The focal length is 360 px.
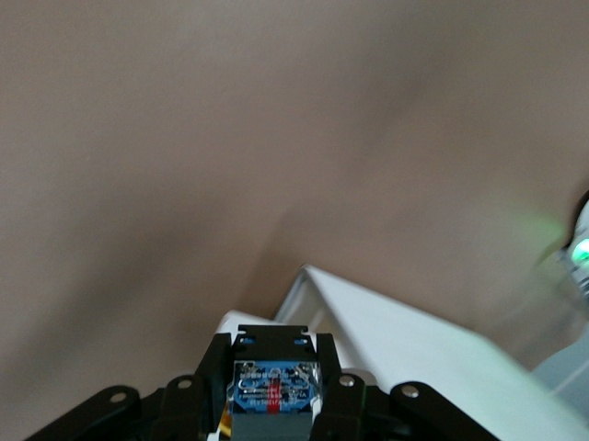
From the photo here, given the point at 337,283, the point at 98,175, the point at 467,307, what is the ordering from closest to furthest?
the point at 98,175, the point at 337,283, the point at 467,307

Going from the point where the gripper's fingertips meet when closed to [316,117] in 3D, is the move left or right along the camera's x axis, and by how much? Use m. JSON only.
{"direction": "right", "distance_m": 0.033}

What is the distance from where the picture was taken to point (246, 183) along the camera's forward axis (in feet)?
1.346

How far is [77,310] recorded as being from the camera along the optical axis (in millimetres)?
412

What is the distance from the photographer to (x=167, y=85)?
35.7cm

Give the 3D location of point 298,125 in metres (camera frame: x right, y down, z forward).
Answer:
(0.002, -0.109, 0.403)

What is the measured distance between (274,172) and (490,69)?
29.8cm

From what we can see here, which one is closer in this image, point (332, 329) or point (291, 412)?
point (291, 412)

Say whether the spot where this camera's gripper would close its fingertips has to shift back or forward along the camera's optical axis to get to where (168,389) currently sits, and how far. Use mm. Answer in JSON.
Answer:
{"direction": "back", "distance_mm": 51}

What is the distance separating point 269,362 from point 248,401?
1.7 centimetres

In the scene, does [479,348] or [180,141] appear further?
[479,348]

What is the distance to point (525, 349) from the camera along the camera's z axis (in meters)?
0.642

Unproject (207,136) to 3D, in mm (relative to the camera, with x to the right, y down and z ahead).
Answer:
(-96, -92, 383)

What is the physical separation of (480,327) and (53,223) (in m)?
0.631

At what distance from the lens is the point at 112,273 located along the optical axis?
407mm

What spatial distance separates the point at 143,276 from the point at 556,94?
1.908 ft

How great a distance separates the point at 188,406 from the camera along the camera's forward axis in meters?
0.103

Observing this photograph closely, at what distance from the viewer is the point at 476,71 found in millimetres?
433

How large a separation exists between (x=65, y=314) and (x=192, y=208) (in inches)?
7.66

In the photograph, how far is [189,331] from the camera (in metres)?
0.457

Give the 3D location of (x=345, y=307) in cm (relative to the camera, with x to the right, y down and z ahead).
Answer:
(5.2, 9.1, 38.0)

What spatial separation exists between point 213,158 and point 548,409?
0.495m

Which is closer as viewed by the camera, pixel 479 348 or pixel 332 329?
pixel 332 329

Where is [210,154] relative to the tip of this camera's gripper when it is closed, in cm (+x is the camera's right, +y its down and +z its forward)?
(-8.4, -13.3, 22.7)

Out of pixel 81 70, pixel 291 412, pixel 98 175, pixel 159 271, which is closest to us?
pixel 291 412

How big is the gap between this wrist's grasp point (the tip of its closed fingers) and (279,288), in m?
0.306

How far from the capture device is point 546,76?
46.0 cm
